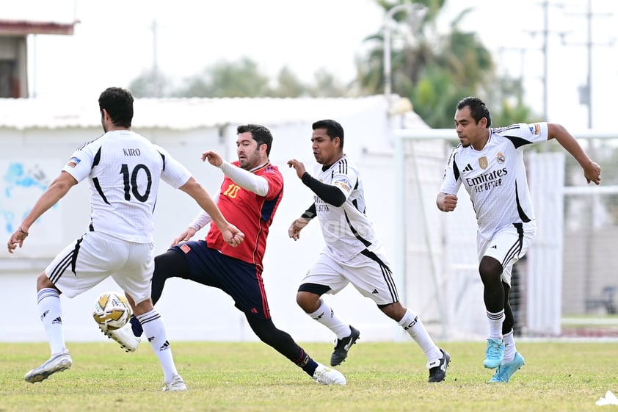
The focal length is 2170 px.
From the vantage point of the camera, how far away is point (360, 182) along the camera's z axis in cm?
1872

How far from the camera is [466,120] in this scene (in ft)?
59.6

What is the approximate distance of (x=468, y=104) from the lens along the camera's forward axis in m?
18.2

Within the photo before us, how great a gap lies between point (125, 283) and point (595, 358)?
36.6 feet

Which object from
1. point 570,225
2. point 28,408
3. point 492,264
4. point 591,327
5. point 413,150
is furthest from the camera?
point 570,225

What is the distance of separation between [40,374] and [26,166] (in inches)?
830

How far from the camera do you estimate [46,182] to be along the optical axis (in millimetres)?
36125

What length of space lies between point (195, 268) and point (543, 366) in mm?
6018

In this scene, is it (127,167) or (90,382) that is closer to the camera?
(127,167)

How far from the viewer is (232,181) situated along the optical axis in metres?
17.3

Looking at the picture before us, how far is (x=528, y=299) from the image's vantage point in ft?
133

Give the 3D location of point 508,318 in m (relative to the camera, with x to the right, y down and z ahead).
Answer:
(1.70, 0.96, 18.48)

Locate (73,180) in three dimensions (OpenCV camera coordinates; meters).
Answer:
(-1.66, -0.18, 15.23)

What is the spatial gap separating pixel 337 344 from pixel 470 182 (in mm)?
2272

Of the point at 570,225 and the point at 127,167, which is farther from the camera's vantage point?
the point at 570,225

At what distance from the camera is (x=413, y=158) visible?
36.2 meters

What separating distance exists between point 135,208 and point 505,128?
4.36 m

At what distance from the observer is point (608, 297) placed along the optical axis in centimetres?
6116

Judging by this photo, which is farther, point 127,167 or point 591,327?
point 591,327

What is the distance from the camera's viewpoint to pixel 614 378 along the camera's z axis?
1914 centimetres

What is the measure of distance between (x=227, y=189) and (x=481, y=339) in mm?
17182

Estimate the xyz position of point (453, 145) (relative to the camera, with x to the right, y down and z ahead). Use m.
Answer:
(2.68, -1.13, 40.25)

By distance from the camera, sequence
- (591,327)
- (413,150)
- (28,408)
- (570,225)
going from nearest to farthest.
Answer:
1. (28,408)
2. (413,150)
3. (591,327)
4. (570,225)
